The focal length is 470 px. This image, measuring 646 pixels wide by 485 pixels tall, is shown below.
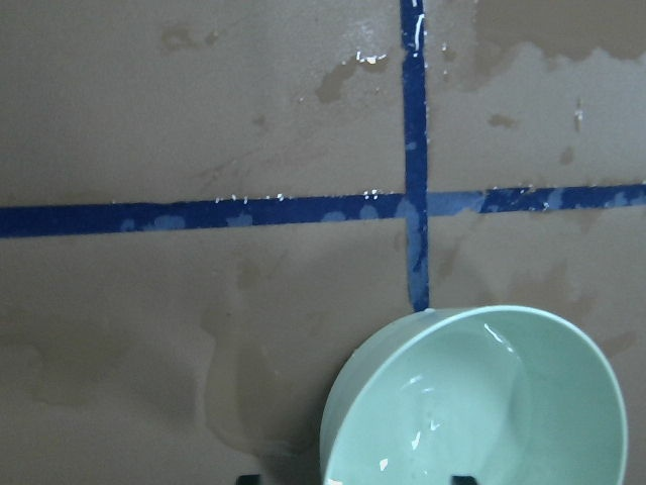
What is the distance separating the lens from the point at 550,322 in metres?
0.163

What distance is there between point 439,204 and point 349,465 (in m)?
0.109

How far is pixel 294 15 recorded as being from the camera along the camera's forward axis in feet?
0.561

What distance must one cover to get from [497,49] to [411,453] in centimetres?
17.0

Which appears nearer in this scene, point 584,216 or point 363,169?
point 363,169

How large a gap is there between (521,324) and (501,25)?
0.399 feet

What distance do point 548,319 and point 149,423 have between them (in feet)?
0.478

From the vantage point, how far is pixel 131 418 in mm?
168

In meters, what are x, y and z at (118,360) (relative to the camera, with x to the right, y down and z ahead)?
(-0.072, 0.040, 0.165)

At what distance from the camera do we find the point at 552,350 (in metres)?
0.178

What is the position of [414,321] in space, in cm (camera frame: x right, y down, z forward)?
(3.2, 2.7, 16.6)

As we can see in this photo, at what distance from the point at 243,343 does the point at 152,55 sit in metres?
0.107

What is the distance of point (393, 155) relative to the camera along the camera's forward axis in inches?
7.34

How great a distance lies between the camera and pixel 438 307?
19.8 cm

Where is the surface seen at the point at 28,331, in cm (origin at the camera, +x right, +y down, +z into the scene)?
(-9.9, 2.9, 15.7)

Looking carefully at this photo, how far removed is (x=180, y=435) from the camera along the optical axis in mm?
173

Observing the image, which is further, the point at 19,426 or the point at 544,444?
the point at 544,444

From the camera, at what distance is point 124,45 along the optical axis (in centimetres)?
15.7

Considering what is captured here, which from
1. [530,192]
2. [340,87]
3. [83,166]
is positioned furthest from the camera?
[530,192]

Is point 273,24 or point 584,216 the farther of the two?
point 584,216

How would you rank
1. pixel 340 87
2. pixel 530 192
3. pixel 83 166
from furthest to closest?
pixel 530 192
pixel 340 87
pixel 83 166

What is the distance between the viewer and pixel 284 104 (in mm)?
173

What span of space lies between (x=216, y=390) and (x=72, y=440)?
0.051 meters
